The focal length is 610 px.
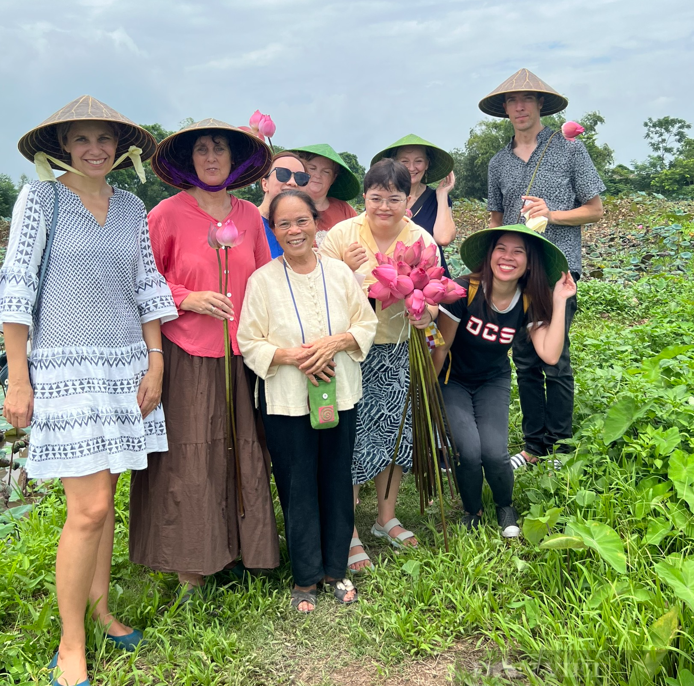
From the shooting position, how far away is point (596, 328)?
251 inches

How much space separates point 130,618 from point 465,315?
6.56 ft

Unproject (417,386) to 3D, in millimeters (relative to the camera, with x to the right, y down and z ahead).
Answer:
(318, 195, 2739)

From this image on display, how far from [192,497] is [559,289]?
1937 millimetres

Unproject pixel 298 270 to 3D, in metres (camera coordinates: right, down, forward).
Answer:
(-0.20, -0.30, 2.50)

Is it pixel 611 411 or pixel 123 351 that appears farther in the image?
pixel 611 411

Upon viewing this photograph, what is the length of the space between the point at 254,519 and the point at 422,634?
810mm

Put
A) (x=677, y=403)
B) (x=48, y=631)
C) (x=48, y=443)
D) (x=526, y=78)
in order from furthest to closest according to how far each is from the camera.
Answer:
(x=526, y=78) → (x=677, y=403) → (x=48, y=631) → (x=48, y=443)

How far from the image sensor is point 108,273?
6.99 feet

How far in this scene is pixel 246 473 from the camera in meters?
2.57

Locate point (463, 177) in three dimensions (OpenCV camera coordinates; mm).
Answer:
(5942, -8411, 30845)

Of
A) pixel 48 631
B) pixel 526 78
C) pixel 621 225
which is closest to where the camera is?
pixel 48 631

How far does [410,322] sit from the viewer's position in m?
2.63

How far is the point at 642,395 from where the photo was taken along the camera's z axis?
300 cm

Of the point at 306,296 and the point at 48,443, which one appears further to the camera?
the point at 306,296

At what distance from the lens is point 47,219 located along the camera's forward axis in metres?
2.00

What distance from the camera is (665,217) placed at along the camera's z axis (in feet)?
37.1

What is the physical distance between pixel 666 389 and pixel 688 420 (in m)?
0.27

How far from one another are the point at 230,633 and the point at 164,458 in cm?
73

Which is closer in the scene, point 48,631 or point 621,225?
point 48,631

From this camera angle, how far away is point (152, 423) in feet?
7.62

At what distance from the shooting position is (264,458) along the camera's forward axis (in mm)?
2633

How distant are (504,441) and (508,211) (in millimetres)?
1433
